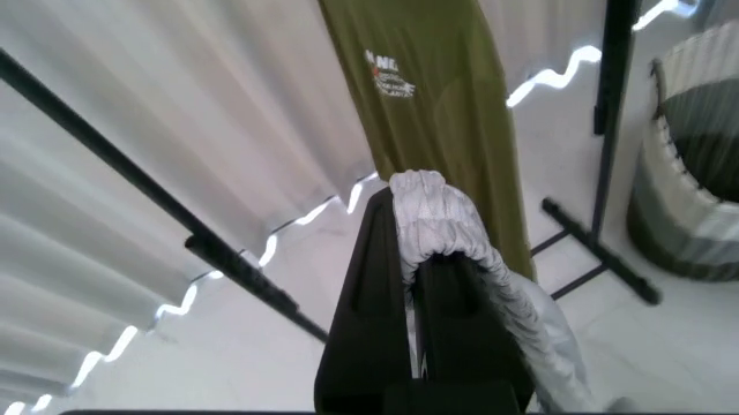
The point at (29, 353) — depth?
1.331 m
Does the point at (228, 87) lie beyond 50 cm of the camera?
Yep
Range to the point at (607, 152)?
0.760 m
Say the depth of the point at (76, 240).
1.167 m
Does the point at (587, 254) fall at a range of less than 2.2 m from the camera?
Yep
